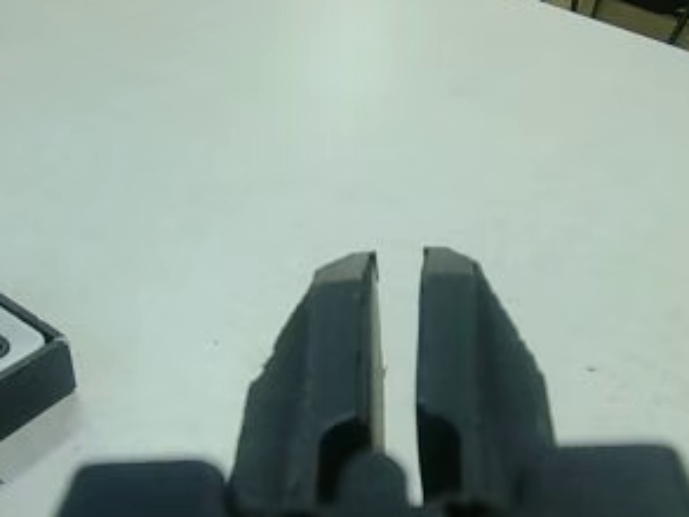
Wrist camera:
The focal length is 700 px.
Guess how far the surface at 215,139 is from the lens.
34.8 cm
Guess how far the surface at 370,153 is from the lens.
35.5 cm
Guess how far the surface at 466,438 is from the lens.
7.4 cm
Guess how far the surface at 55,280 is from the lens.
25.4 cm
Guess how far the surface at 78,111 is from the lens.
35.2 cm
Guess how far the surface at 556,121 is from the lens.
41.1 cm
